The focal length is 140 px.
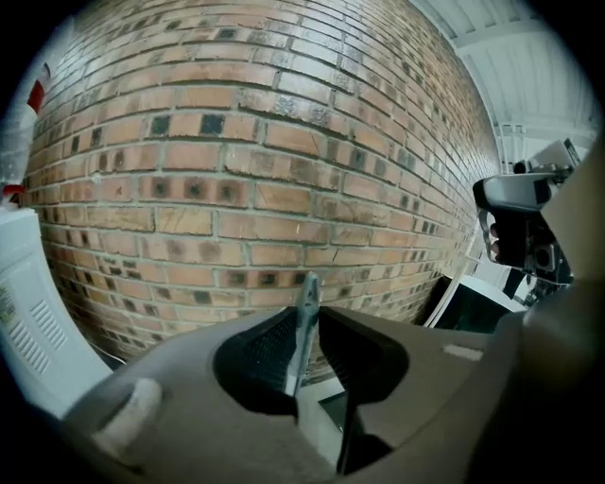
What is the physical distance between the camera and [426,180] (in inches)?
15.33

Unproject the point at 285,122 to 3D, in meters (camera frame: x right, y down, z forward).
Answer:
(-0.037, -0.221, 0.224)

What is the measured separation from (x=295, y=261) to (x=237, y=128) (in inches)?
11.51

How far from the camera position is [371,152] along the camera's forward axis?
29.8 centimetres

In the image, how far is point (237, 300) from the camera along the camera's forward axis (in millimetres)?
306

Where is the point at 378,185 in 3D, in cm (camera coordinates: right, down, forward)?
(18.7, -13.8, 33.2)

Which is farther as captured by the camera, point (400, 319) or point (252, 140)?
point (400, 319)

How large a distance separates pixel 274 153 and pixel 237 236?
17.3 cm

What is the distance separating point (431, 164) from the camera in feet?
1.243

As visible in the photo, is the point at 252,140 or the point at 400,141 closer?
the point at 252,140

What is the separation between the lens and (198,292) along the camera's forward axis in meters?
0.269

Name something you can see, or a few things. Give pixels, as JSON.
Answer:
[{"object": "broom", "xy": [306, 295]}]

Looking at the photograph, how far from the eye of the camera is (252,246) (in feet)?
0.918

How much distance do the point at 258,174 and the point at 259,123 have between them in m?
0.097

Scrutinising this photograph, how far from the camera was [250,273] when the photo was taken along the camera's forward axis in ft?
0.974

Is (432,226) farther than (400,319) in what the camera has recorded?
No

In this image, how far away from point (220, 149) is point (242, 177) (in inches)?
2.54

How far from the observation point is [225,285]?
0.286 meters
